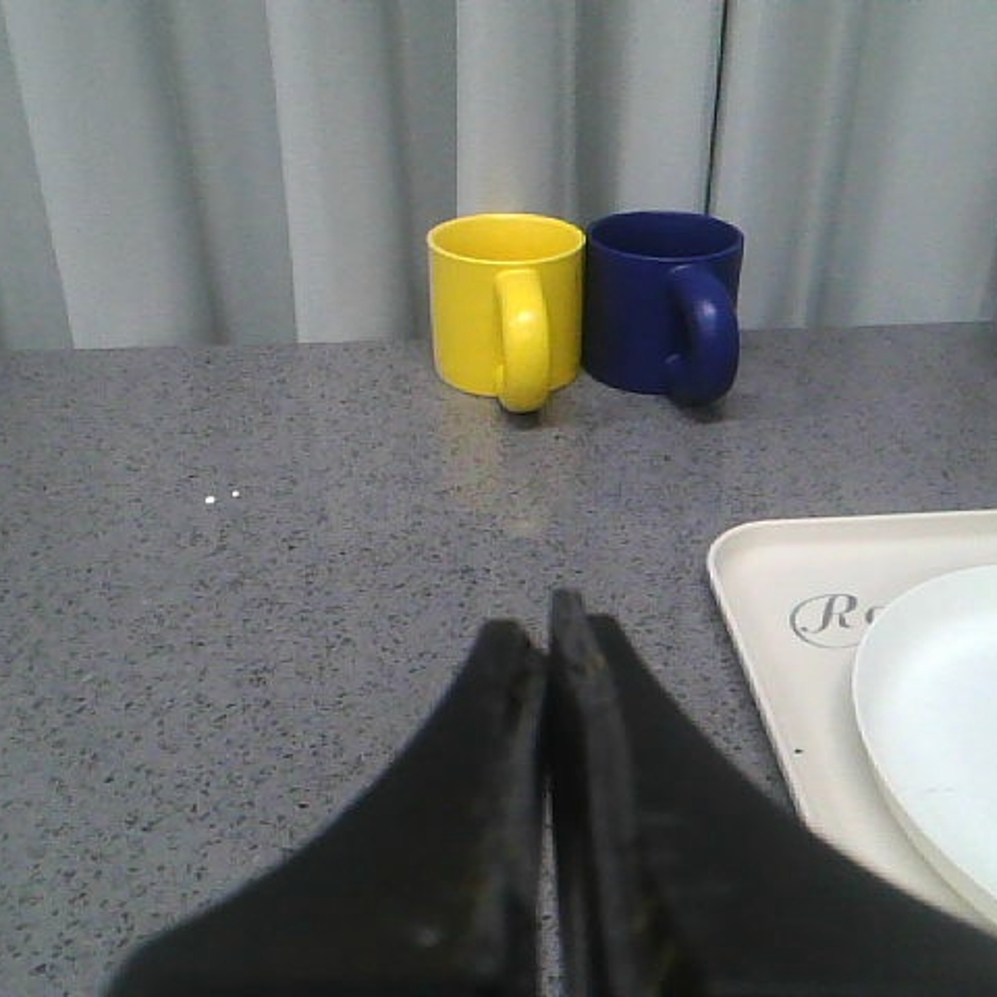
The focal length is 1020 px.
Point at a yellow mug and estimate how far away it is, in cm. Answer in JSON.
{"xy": [507, 271], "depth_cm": 53.2}
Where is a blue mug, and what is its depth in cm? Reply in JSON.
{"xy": [659, 268], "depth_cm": 53.8}
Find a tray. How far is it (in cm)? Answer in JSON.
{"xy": [802, 586], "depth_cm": 42.2}
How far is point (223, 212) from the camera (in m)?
0.628
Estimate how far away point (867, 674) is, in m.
0.356
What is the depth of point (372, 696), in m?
0.367
